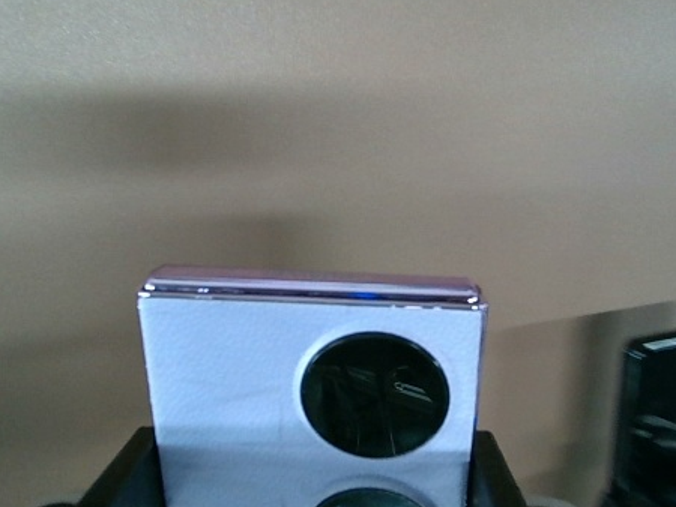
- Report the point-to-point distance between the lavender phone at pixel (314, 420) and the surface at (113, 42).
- Approx. 0.162m
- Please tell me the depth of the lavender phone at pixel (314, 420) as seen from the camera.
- Approx. 0.127m
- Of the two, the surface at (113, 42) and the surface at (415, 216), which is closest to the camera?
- The surface at (113, 42)
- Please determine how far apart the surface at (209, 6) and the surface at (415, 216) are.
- Approx. 0.127m
